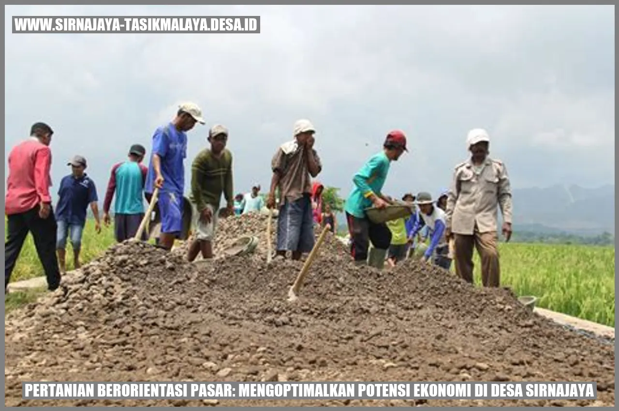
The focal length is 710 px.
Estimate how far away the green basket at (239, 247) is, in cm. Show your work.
Edge pixels: (224, 250), (257, 245)
Physical span ~ 33.9 cm
Span in the image = sqrt((257 - 224)**2 + (250 - 245)**2) = 33 px
Depth = focal length * physical span / span in the image = 710 * 33.9 / 33 = 729.4 cm
